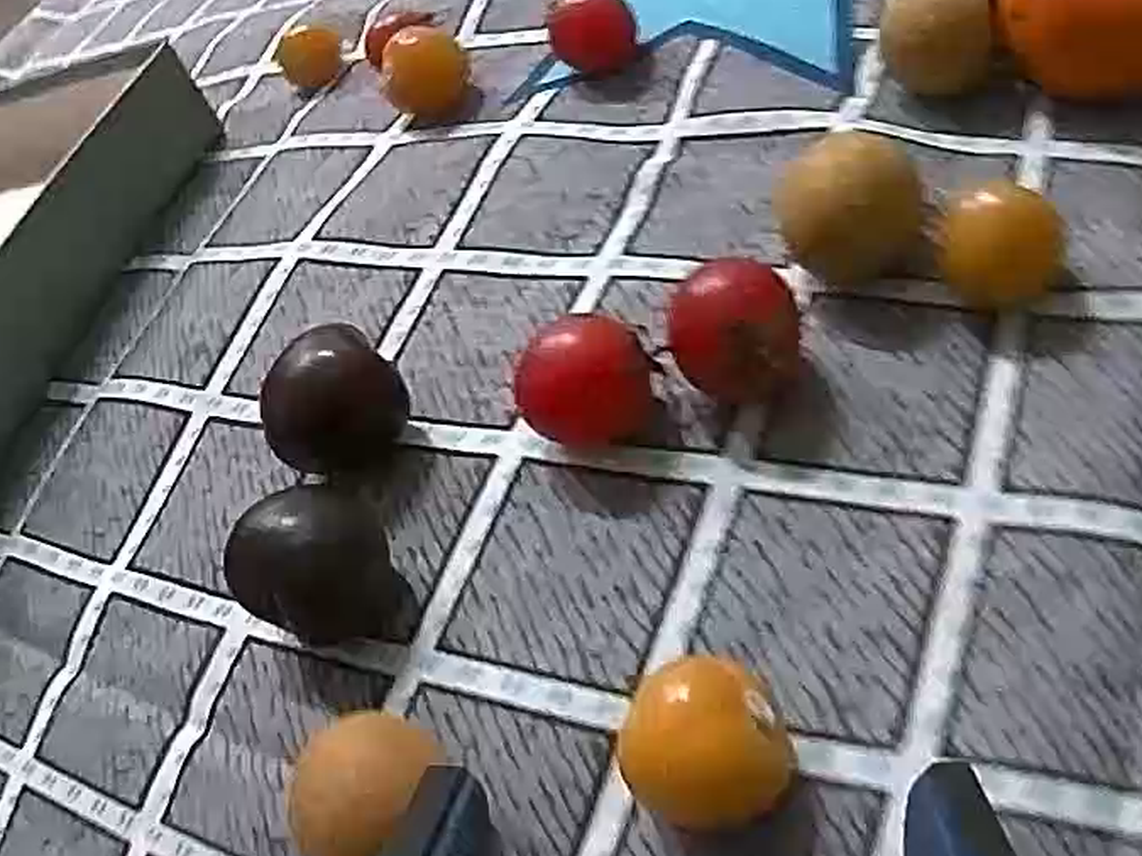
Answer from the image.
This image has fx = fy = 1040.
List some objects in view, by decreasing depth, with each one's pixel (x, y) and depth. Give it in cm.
- yellow cherry tomato: [312, 54], 26.4 cm
- yellow cherry tomato: [425, 71], 23.4 cm
- black round fruit: [329, 401], 17.3 cm
- brown round fruit: [850, 205], 16.6 cm
- red cherry tomato: [586, 381], 16.3 cm
- brown round fruit: [1000, 244], 16.1 cm
- red cherry tomato: [733, 325], 15.7 cm
- black round fruit: [313, 562], 15.3 cm
- yellow cherry tomato: [702, 745], 12.4 cm

